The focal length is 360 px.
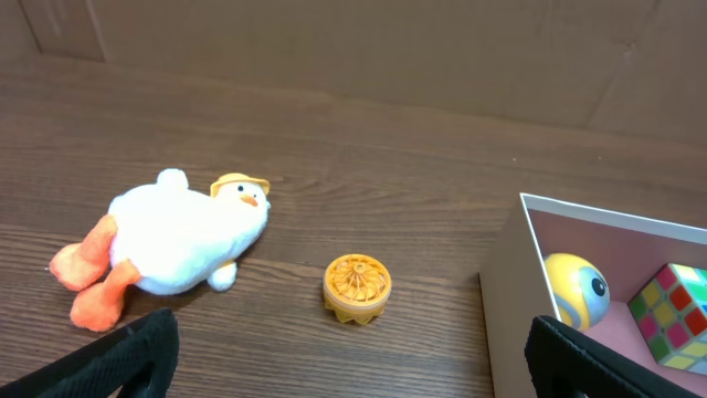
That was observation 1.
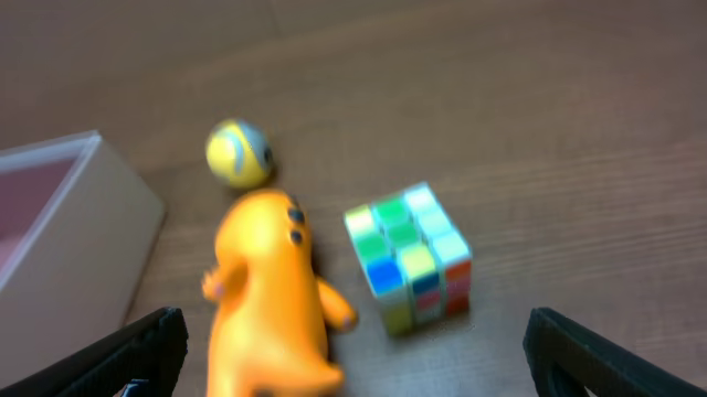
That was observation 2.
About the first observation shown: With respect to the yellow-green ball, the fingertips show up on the left side of the frame.
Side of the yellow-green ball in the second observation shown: left.
